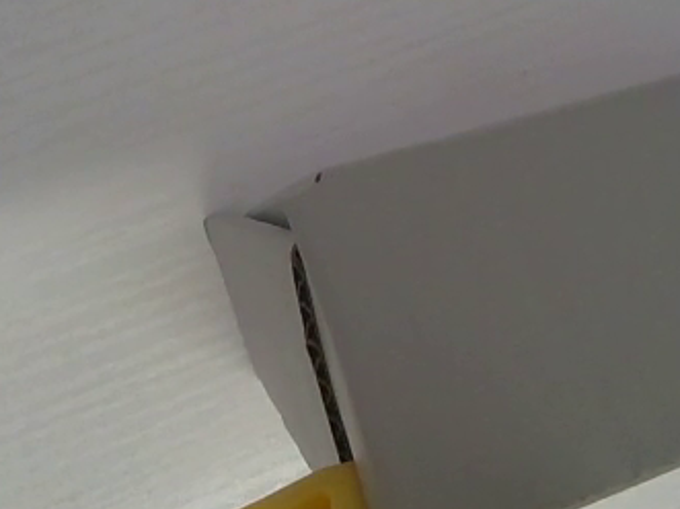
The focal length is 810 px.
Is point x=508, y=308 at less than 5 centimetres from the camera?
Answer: no
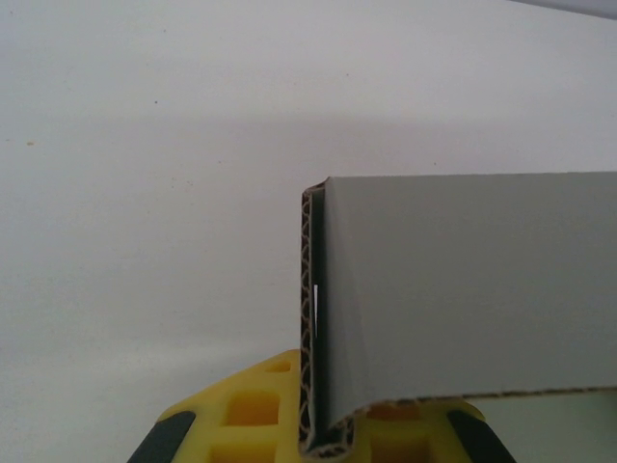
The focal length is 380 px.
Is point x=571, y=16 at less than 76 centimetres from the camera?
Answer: yes
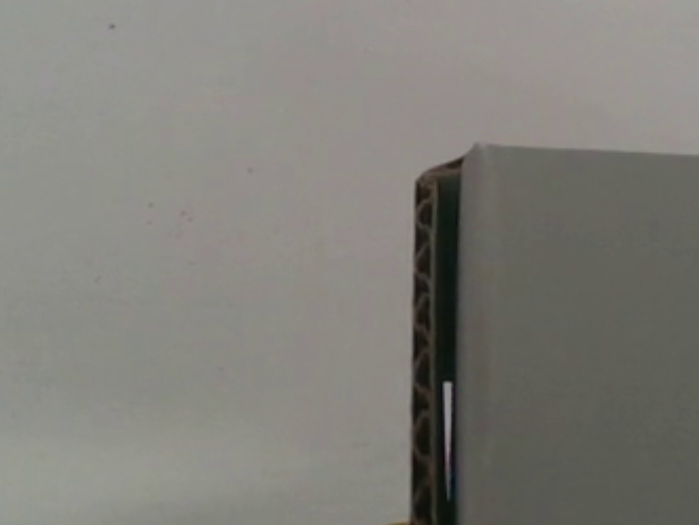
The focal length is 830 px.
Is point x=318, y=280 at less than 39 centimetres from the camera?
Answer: yes
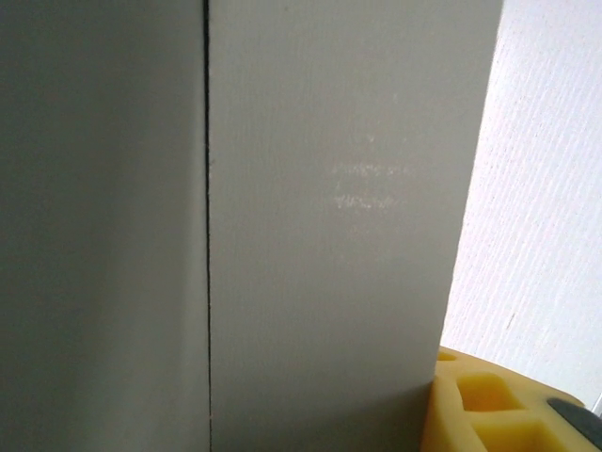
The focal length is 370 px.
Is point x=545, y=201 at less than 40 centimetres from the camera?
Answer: yes
